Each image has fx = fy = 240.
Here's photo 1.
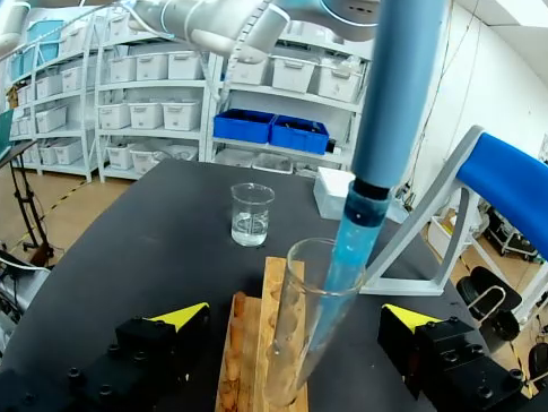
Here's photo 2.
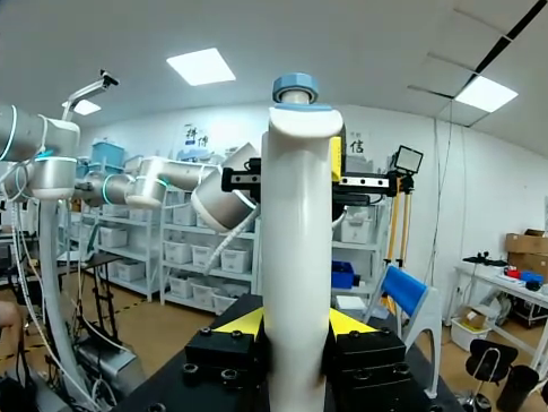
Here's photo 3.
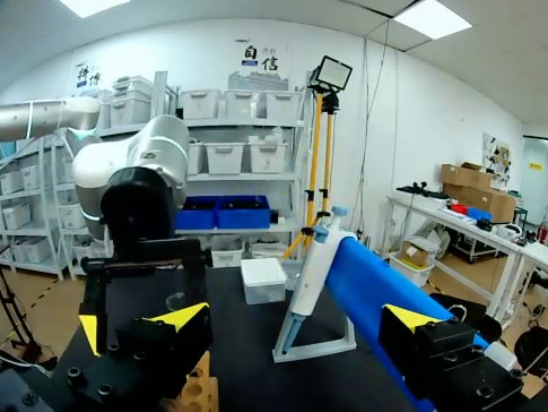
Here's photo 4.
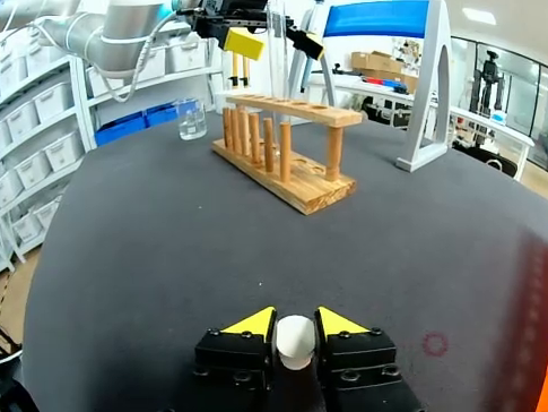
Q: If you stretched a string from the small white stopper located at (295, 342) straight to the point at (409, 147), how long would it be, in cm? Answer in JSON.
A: {"answer_cm": 29}
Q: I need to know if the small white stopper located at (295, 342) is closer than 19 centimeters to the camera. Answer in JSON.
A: {"answer": true}
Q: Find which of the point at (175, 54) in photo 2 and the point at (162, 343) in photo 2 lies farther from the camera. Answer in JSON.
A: {"answer": "point at (175, 54) in photo 2"}
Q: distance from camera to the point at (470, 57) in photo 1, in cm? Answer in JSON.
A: {"answer_cm": 155}
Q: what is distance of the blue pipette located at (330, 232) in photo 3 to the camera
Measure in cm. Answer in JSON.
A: {"answer_cm": 26}
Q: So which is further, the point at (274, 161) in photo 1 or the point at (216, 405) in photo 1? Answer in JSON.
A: {"answer": "point at (274, 161) in photo 1"}
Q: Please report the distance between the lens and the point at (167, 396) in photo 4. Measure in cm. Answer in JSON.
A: {"answer_cm": 9}
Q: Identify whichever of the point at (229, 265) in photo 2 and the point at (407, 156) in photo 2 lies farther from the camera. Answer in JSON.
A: {"answer": "point at (229, 265) in photo 2"}
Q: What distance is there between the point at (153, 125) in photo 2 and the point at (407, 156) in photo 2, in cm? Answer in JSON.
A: {"answer_cm": 351}
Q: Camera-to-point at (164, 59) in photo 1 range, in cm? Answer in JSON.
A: {"answer_cm": 149}
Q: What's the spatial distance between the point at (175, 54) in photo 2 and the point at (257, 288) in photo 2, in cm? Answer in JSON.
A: {"answer_cm": 249}
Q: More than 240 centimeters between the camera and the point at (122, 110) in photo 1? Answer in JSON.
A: {"answer": false}
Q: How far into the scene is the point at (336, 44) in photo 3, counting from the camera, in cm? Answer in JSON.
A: {"answer_cm": 216}
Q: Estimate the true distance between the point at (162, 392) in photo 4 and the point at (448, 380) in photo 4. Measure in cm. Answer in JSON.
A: {"answer_cm": 15}
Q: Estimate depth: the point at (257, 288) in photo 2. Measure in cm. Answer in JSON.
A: {"answer_cm": 224}
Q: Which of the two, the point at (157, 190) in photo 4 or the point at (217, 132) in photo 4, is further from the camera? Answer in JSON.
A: {"answer": "point at (217, 132) in photo 4"}
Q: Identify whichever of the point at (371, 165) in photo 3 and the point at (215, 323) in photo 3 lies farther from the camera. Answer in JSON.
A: {"answer": "point at (371, 165) in photo 3"}
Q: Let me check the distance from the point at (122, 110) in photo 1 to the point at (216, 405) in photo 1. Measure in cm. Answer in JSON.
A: {"answer_cm": 222}
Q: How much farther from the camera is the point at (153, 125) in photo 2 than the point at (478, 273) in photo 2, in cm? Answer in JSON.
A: {"answer_cm": 165}
